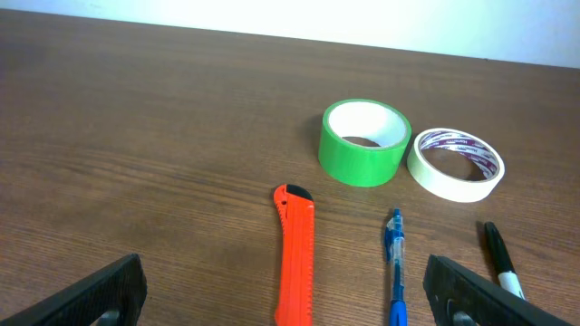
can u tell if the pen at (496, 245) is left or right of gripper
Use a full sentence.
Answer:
From the hand's current position, the pen at (496, 245) is to the right.
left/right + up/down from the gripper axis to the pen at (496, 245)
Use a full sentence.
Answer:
The in-plane displacement from the gripper axis to the pen at (496, 245) amounts to 7.0 inches right and 3.9 inches down.
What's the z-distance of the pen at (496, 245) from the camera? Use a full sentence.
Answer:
From the lens, the pen at (496, 245) is about 9.8 inches away.
